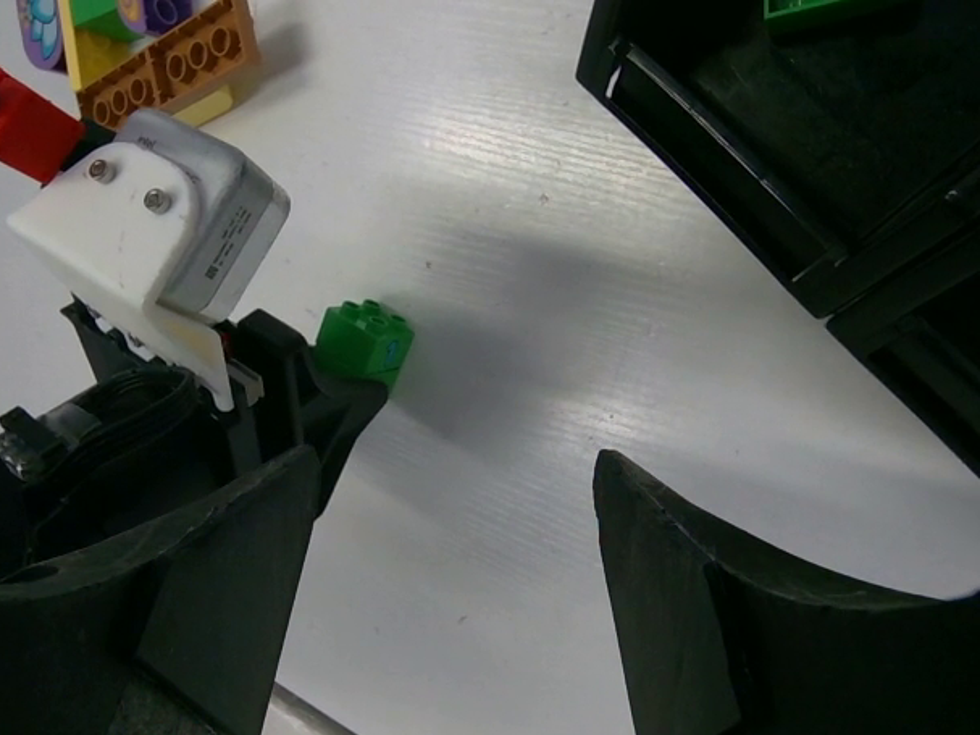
**If y increases upward from the bottom of the image, is the y of the green brick located at (x=364, y=340) minus the y of the purple lego located at (x=41, y=44) positive or negative?
a. negative
b. positive**
a

**Which of the green brick located at (x=364, y=340) or the purple lego located at (x=41, y=44) survives longer if the picture is cropped upward from its bottom?
a. the green brick
b. the purple lego**
b

**If someone looks at a mirrored copy of this photo, which side, right or left, should they search for the purple lego located at (x=41, y=44)?
a. left
b. right**
b

**Would cropping away the left half of this picture keep the purple lego located at (x=41, y=44) in view?
a. no
b. yes**
a

